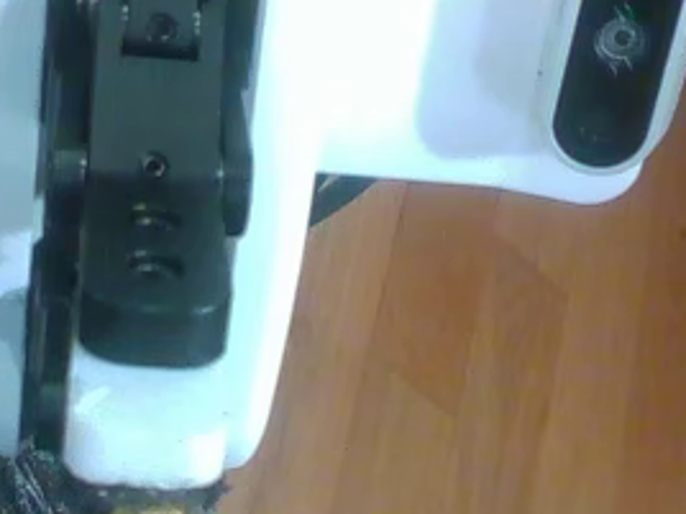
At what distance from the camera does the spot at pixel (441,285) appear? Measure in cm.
The depth is 182 centimeters.
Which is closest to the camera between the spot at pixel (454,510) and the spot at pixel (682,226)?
The spot at pixel (454,510), I think.
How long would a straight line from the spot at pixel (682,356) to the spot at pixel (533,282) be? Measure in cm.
Estimated: 35 centimeters.
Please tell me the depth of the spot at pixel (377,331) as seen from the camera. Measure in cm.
Maybe 172 centimeters.
